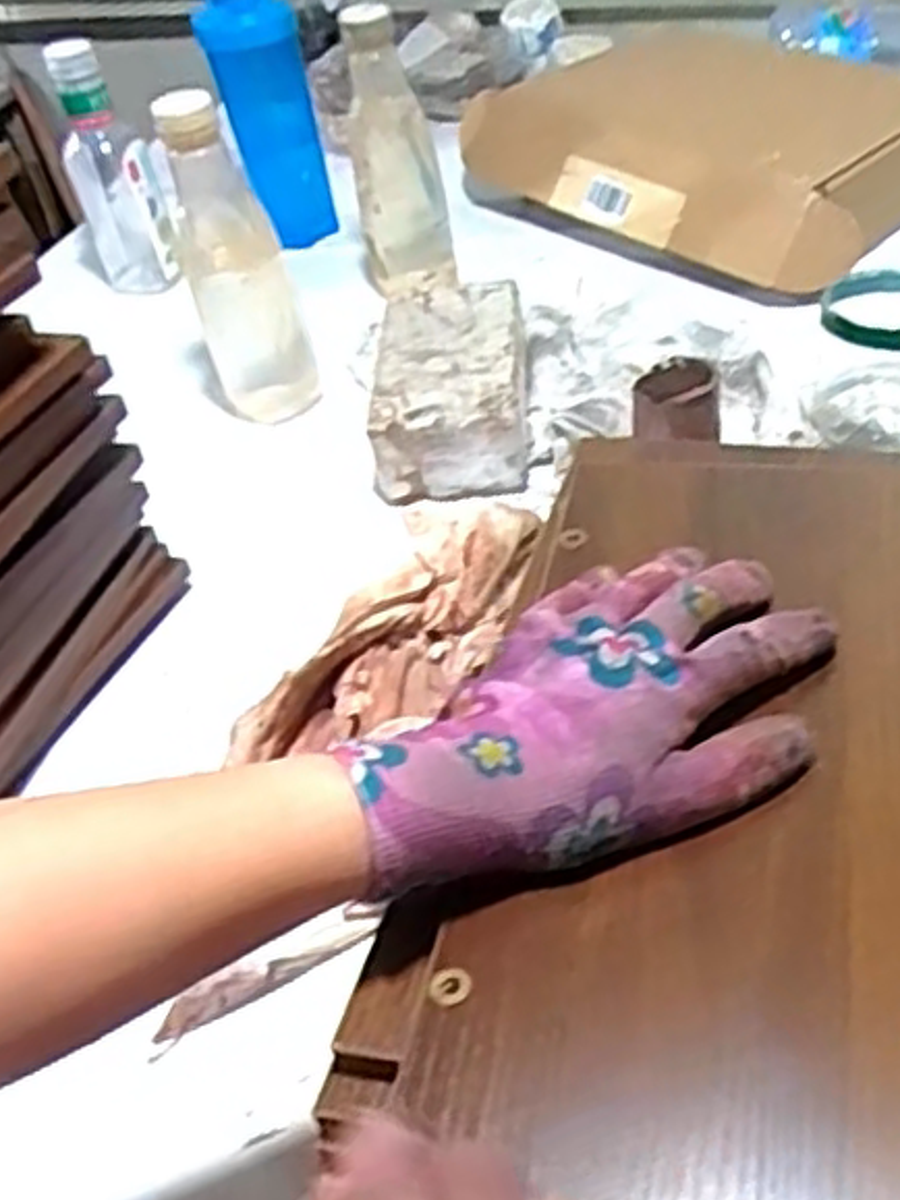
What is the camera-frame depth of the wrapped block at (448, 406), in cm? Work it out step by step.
Edges: (450, 284), (448, 501)
Actual size across the view ≈ 16.1 cm
Size in the image = sqrt((450 - 448)^2 + (501 - 284)^2) = 217 px
Focal length ≈ 1160 px
Depth = focal length * actual size / size in the image = 1160 * 16.1 / 217 = 86.1 cm
